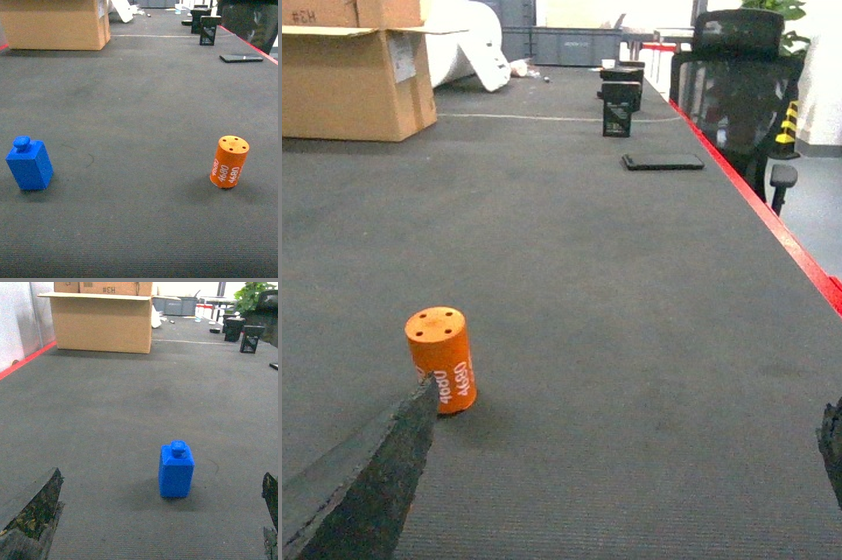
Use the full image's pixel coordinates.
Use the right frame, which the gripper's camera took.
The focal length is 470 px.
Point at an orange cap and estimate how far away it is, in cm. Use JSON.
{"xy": [442, 360], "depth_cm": 34.9}
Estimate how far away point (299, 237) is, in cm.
67.5
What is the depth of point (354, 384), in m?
0.410
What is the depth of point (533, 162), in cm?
102.1
